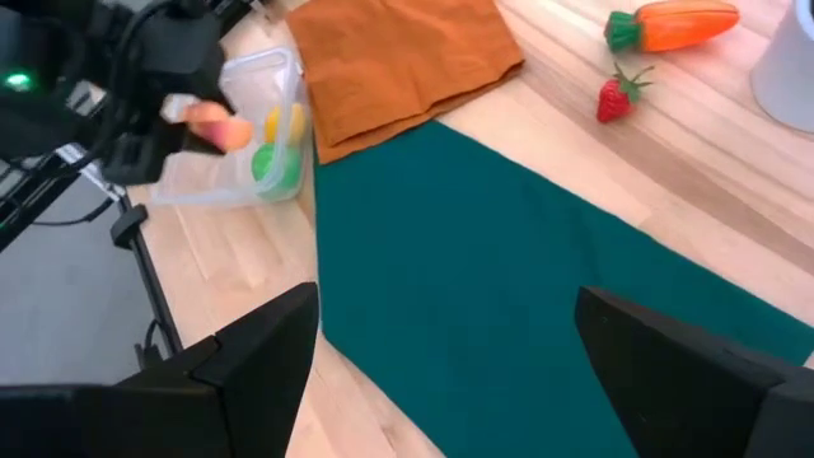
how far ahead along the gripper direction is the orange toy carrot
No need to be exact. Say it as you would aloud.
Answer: Two hundred seventy-one millimetres.
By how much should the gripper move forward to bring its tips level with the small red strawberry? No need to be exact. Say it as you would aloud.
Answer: Two hundred fifty-one millimetres.
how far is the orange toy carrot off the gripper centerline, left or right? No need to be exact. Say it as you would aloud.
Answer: Right by two hundred two millimetres.
